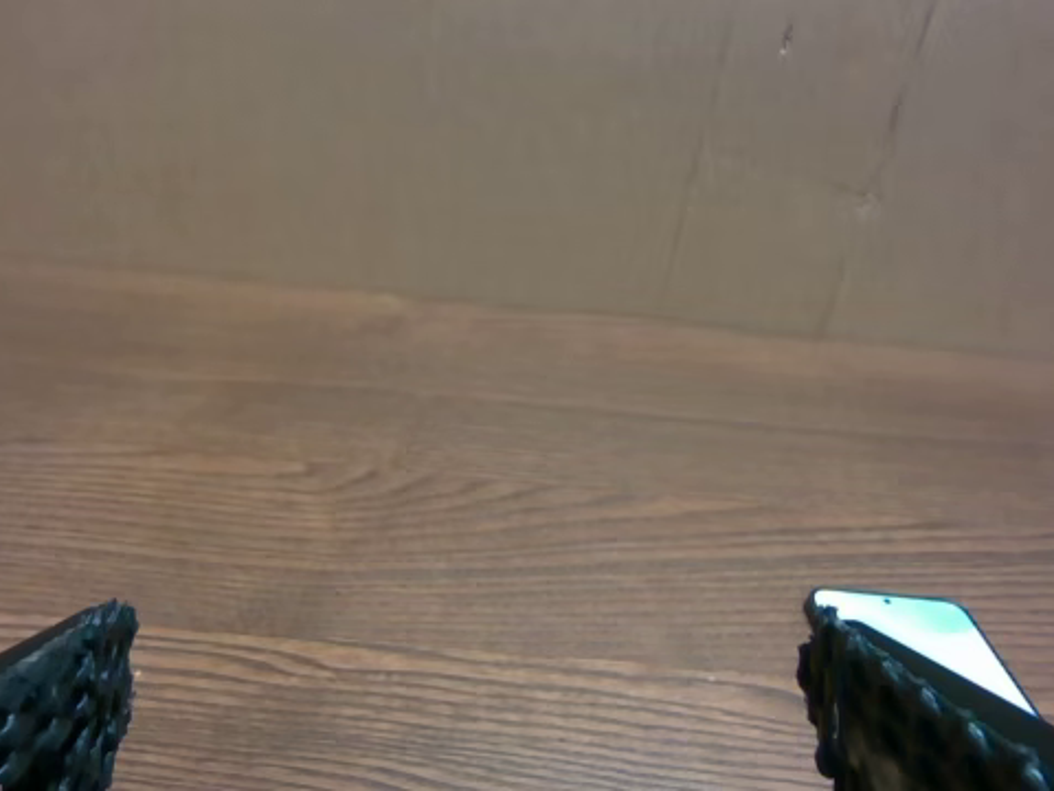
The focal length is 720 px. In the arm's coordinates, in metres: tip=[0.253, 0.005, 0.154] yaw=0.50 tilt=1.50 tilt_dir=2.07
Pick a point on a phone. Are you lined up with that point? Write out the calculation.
Phone: at (927, 625)
Going straight down, the gripper lands: below the image
Gap right in the image ≈ 0.222 m
Gap up in the image ≈ 0.161 m
Image right, in the arm's axes = (cos(yaw), sin(yaw)) = (cos(0.50), sin(0.50)) = (0.878, 0.479)
Image up, in the arm's axes = (-sin(yaw), cos(yaw)) = (-0.479, 0.878)
Move = gap right · image right + gap up · image up = 0.222 · (0.878, 0.479) + 0.161 · (-0.479, 0.878) = (0.118, 0.248) m
New position = tip + move = (0.253, 0.005) + (0.118, 0.248) = (0.371, 0.253) m
Length of the move = √(0.118² + 0.248²) = 0.275 m
Lined up (within 0.02 m)? 0.275 ≥ 0.02, so no
